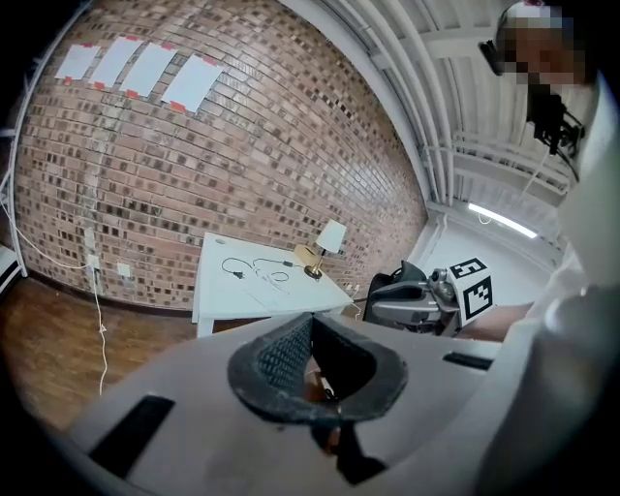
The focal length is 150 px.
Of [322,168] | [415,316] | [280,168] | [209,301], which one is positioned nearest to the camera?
[415,316]

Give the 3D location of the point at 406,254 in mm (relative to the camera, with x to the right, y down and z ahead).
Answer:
(2282, 264, 3148)

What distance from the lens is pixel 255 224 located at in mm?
927

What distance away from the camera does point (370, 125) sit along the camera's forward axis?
1059 millimetres

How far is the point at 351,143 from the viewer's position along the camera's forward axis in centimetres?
104.4

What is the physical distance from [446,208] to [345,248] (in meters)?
2.579

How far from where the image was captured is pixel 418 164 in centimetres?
177.3

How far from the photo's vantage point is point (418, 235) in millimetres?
3220

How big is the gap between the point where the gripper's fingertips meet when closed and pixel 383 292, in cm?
17.8

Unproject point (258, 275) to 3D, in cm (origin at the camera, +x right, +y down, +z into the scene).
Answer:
(-24.4, 14.9, 64.3)

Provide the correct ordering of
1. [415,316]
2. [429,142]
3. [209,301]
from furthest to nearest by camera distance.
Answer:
[429,142] > [209,301] > [415,316]

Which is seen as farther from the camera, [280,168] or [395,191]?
[395,191]

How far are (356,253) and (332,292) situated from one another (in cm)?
103.1

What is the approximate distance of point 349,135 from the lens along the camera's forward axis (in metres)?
0.998

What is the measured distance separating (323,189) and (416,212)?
7.824 feet

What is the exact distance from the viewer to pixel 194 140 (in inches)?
20.81

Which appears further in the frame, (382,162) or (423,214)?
(423,214)

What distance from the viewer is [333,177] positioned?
110.8cm

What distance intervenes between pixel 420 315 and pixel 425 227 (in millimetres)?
4124

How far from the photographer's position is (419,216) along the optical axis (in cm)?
270.5

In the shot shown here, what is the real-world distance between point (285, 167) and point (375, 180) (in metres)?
1.014

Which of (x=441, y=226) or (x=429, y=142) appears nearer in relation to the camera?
(x=429, y=142)

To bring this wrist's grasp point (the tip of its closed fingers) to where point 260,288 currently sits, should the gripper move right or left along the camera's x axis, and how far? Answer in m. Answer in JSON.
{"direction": "left", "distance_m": 0.218}

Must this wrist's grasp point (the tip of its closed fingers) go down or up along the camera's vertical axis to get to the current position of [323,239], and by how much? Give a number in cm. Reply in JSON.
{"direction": "up", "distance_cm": 7.5}

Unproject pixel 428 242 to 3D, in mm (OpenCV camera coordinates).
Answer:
(2787, -15, 2932)

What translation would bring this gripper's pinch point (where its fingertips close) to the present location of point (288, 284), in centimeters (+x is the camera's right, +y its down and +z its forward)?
(-12.2, 15.0, 59.4)

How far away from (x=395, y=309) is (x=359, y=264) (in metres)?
1.867
